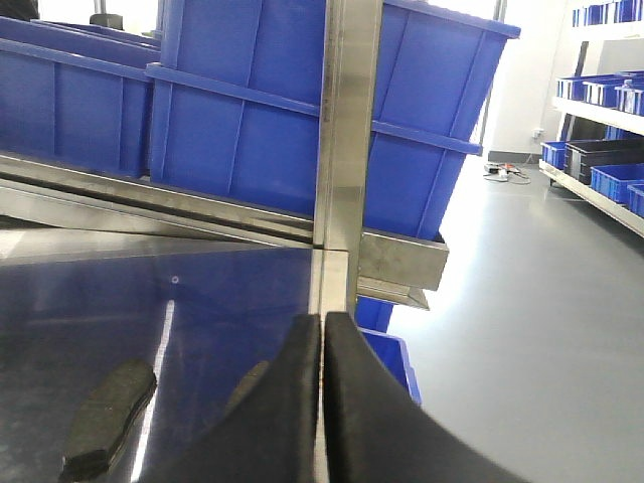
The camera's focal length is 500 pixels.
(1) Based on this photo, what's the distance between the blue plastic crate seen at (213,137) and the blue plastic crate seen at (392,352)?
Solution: Approximately 693 mm.
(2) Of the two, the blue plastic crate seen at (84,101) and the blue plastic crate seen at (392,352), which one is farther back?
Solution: The more distant is the blue plastic crate seen at (392,352).
